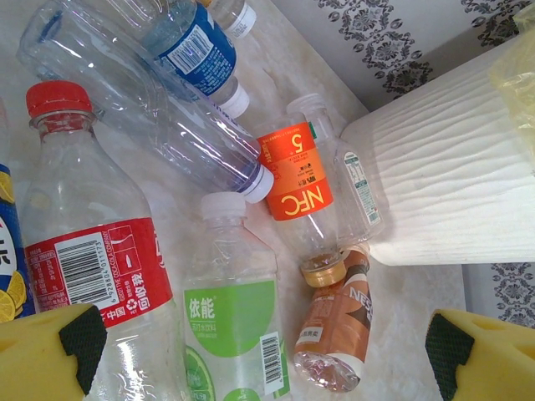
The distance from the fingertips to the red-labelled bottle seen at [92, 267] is 3.7 inches.
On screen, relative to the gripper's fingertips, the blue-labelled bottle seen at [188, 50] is higher.
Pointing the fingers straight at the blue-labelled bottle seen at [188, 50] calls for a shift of 2.1 inches left and 2.7 inches up.
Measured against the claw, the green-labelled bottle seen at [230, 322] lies left.
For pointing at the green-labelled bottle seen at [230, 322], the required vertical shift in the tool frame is down.
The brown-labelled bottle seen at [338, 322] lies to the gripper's right.
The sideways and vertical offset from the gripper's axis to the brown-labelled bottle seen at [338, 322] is 2.4 inches right and 5.4 inches down.
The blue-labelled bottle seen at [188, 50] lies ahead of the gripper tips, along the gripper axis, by 7.0 inches.
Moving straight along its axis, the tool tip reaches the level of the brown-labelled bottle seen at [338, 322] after 5.2 inches.
